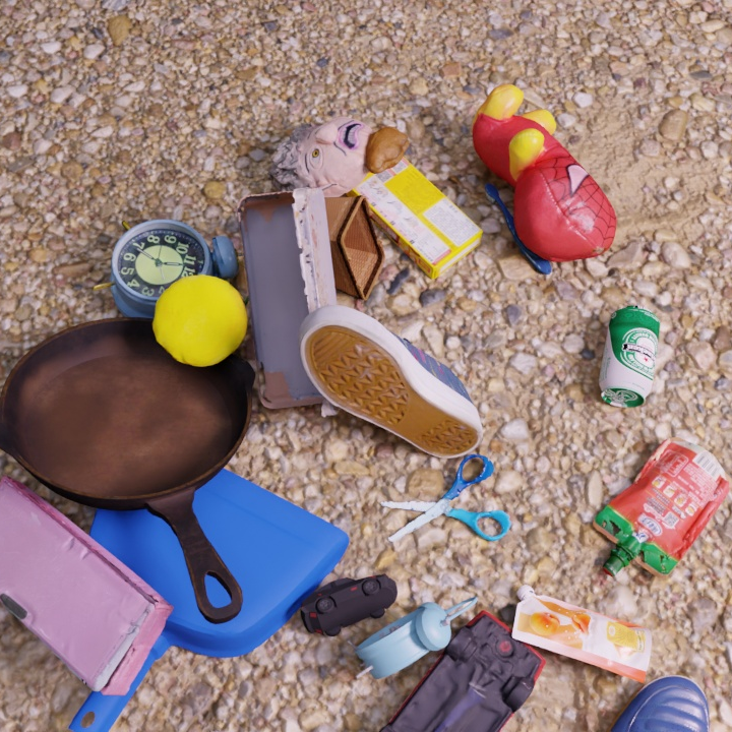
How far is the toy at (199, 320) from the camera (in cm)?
92.0
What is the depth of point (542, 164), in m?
0.97
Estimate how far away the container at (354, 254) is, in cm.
98.6
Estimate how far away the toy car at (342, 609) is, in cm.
86.2
